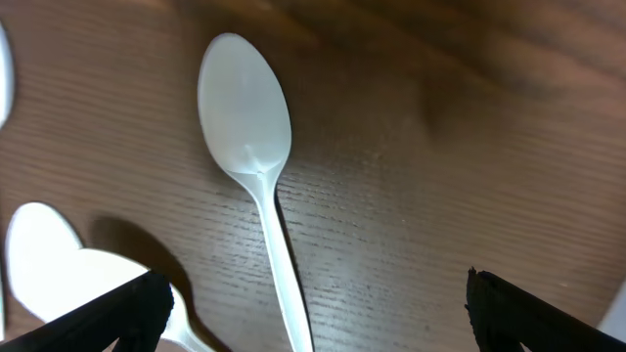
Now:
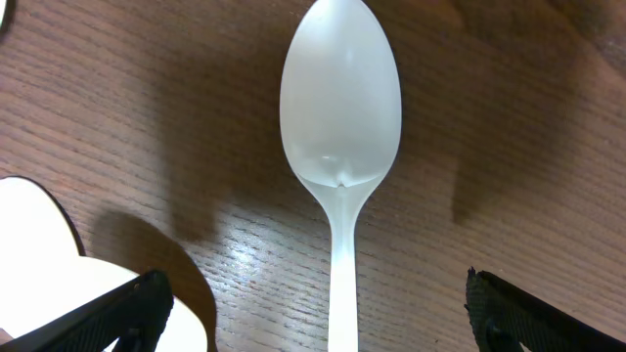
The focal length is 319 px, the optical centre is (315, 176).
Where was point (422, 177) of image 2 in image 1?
[320, 156]
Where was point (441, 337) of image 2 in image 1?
[372, 283]
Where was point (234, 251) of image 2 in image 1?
[194, 234]
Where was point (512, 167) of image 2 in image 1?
[387, 137]
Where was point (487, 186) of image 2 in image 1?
[372, 155]
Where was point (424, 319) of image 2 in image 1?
[353, 269]
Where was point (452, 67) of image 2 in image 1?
[320, 72]
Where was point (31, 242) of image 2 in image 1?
[50, 248]
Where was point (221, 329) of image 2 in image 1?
[197, 298]
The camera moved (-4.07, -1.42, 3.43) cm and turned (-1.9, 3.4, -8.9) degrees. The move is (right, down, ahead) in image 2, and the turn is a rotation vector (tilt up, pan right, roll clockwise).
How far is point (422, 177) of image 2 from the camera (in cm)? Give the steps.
In image 1: (320, 156)
Lens distortion: small
Corrected for the turn = (320, 156) rotated by (1.9, -3.4, 8.9) degrees = (305, 145)
Disparity in x = 305 - 422 = -117 px
Pixels from centre = 305 - 315 = -10 px
Depth = (focal length · move right - pixels from centre · move ahead) / disparity = (319 · (-4.07) - (-10) · 3.43) / (-117) = (-1298.33 - (-34.3)) / (-117) = -1264.03 / (-117) = 10.8 cm
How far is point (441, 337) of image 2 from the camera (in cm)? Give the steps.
In image 1: (372, 283)
Lens distortion: small
Corrected for the turn = (372, 283) rotated by (1.9, -3.4, 8.9) degrees = (336, 277)
Disparity in x = 336 - 441 = -105 px
Pixels from centre = 336 - 315 = 21 px
Depth = (focal length · move right - pixels from centre · move ahead) / disparity = (319 · (-4.07) - 21 · 3.43) / (-105) = (-1298.33 - 72.03) / (-105) = -1370.36 / (-105) = 13.1 cm
